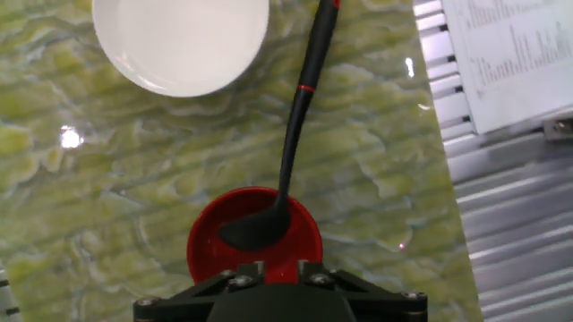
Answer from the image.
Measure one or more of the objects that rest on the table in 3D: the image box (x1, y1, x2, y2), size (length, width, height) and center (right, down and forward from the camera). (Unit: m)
- red bowl: [187, 187, 322, 284]; [0.160, 0.126, 0.048]; [-0.037, 0.095, 0.515] m

